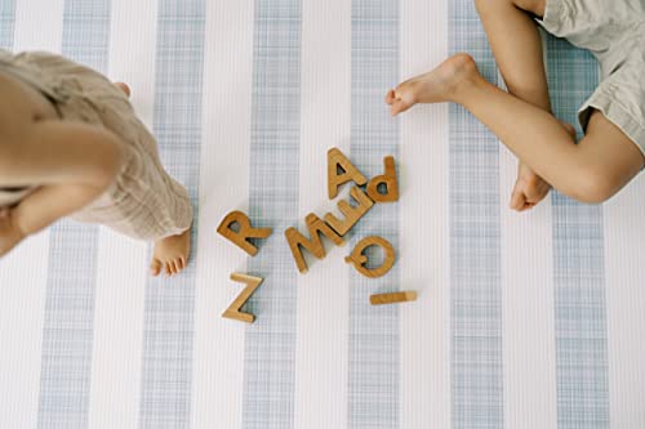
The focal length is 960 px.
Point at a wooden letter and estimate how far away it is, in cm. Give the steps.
Position in the image: (311, 242)
Opposite edges: (293, 254), (329, 227)
Span in pixels = √((329 − 293)² + (254 − 227)²) = 45 px
True span ≈ 7.8 cm
Distance from the camera = focal length × true span ÷ span in pixels = 960 × 7.8 ÷ 45 = 166.4 cm
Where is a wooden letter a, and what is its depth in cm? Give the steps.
Position in the image: (341, 178)
Opposite edges: (332, 148), (343, 183)
Span in pixels = √((343 − 332)² + (183 − 148)²) = 37 px
True span ≈ 6.4 cm
Distance from the camera = focal length × true span ÷ span in pixels = 960 × 6.4 ÷ 37 = 166.1 cm
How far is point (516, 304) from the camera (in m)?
1.67
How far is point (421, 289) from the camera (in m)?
1.68
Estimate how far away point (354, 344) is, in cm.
167.3
